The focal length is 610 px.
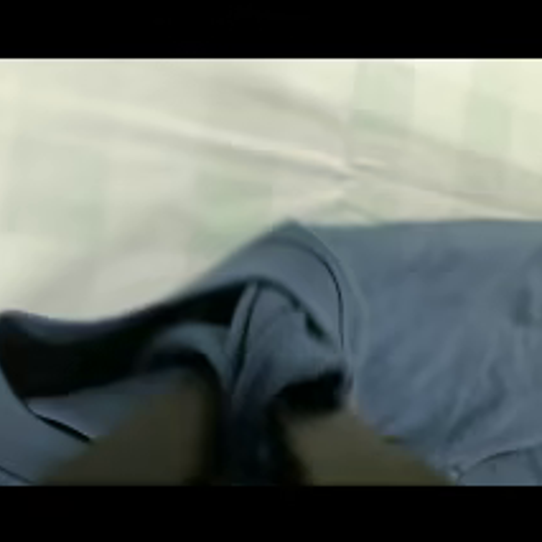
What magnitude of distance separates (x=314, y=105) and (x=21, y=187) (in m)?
0.146

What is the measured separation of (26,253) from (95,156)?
0.049 meters

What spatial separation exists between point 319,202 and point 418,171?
68 mm

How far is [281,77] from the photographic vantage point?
0.972 feet

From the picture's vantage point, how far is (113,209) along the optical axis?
26.7 cm

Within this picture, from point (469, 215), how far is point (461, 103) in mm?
64

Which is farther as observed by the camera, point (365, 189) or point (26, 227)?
point (365, 189)

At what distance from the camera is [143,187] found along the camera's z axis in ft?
0.897

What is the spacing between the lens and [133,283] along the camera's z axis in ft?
0.897

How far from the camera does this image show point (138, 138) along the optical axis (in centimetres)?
27.1

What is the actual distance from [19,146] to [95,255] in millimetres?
54

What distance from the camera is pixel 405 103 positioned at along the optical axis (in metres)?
0.335

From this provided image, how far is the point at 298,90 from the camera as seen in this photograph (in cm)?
30.1

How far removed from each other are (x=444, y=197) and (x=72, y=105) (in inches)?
8.26

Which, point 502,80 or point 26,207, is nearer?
point 26,207

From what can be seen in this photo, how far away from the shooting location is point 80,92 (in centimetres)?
25.0

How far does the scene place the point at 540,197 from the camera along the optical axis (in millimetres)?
393

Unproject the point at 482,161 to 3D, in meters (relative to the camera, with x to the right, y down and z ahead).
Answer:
(0.125, -0.065, 0.366)

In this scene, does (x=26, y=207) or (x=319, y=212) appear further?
(x=319, y=212)

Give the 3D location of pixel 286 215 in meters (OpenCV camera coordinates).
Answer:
(0.008, -0.028, 0.305)

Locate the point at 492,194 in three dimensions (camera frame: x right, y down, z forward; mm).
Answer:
(133, -46, 372)
